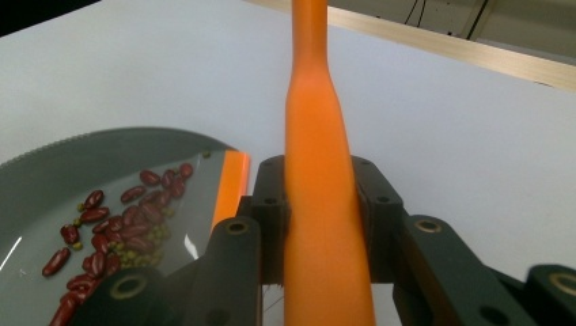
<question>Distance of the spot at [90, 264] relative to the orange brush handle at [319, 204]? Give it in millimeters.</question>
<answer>approximately 148 mm</answer>
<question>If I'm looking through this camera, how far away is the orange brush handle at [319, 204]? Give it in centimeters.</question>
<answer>approximately 8.8 cm</answer>
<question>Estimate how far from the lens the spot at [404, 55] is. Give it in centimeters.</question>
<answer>approximately 31.2 cm</answer>
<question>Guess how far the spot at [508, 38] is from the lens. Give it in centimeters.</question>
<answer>approximately 113.4 cm</answer>
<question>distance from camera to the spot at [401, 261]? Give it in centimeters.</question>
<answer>approximately 7.4 cm</answer>
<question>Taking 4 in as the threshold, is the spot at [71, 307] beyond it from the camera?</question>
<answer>yes</answer>
